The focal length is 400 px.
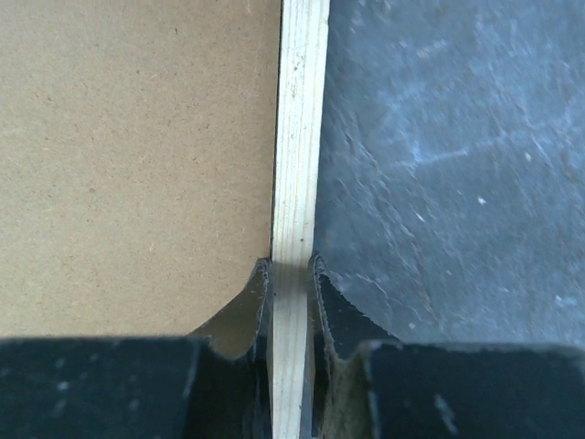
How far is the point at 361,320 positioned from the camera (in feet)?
0.28

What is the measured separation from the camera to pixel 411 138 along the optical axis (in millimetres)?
157

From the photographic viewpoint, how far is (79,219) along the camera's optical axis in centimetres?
14.4

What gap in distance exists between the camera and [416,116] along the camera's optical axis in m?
0.15

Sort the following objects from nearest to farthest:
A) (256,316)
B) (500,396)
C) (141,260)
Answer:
(500,396) → (256,316) → (141,260)

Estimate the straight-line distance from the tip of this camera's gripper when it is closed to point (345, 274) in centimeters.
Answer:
3.1

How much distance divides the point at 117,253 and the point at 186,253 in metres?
0.03

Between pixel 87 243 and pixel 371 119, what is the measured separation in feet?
0.39

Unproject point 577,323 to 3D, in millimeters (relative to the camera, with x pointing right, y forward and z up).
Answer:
(136, 185, -49)

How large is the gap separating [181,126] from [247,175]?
0.093 ft

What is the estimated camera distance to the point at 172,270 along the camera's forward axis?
0.15 metres

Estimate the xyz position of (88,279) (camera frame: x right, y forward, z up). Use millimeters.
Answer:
(-77, 150, -23)

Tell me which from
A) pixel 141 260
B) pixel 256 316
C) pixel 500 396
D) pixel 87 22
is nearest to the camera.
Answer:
pixel 500 396

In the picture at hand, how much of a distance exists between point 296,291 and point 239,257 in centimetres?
2.6

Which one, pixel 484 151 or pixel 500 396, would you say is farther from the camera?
pixel 484 151

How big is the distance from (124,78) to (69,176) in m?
0.04

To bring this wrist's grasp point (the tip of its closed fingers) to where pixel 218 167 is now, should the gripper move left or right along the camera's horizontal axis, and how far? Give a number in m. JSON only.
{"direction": "left", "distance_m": 0.027}

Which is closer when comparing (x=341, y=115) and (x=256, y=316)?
(x=256, y=316)

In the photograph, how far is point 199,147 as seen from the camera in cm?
14.1

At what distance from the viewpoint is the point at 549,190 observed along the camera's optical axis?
0.548ft

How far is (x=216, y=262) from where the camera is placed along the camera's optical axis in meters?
0.15

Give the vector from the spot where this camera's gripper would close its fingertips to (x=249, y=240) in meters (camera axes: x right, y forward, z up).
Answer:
(-0.017, 0.002, 0.009)

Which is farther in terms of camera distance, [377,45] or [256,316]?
[377,45]

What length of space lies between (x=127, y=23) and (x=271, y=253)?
91mm

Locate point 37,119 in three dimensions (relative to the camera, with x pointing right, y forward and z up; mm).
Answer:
(-87, 135, 34)

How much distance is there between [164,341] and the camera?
0.113 feet

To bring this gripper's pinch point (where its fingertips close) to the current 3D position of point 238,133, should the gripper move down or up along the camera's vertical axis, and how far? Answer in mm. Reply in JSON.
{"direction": "up", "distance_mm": 48}
